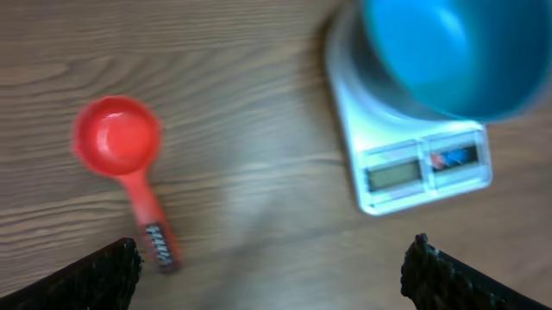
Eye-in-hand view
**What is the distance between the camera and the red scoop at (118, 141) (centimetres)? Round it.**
about 24 centimetres

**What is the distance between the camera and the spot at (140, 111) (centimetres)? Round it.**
about 23 centimetres

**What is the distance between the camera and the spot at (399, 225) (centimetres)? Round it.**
about 29 centimetres

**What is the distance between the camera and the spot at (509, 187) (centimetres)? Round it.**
about 32 centimetres

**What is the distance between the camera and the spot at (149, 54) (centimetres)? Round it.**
about 26 centimetres

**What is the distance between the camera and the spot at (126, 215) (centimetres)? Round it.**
about 24 centimetres

